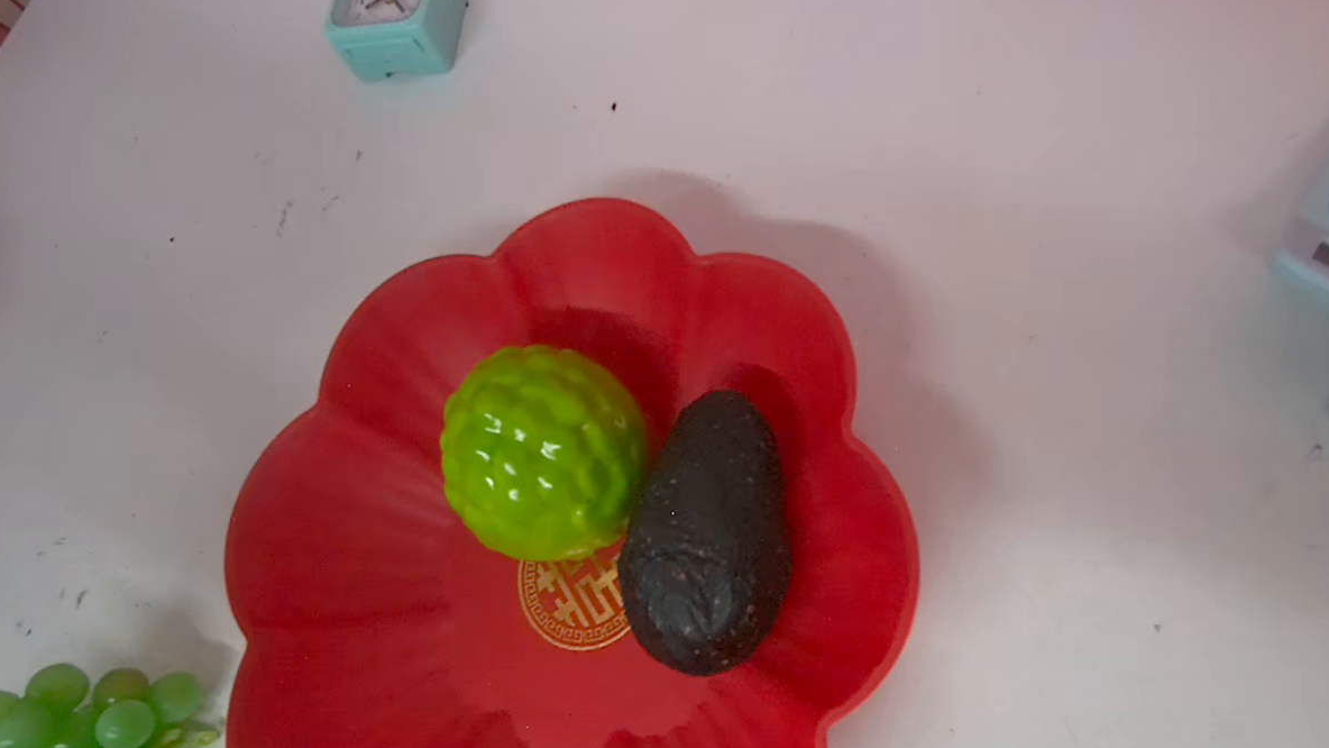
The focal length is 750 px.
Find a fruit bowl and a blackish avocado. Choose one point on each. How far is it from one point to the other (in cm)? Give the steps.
Fruit bowl: pixel (452, 695), depth ≈ 30.4 cm
Blackish avocado: pixel (706, 555), depth ≈ 24.5 cm
Difference across the image ≈ 12.1 cm
Depth difference = 30.4 - 24.5 = 5.9 cm
Total distance = sqrt(difference across the image^2 + depth difference^2) = sqrt(12.1^2 + 5.9^2) = 13.5 cm
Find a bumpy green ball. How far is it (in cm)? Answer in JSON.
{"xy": [542, 425], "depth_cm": 26.6}
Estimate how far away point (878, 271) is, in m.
0.33
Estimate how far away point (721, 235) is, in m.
0.35
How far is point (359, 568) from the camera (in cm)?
31.8
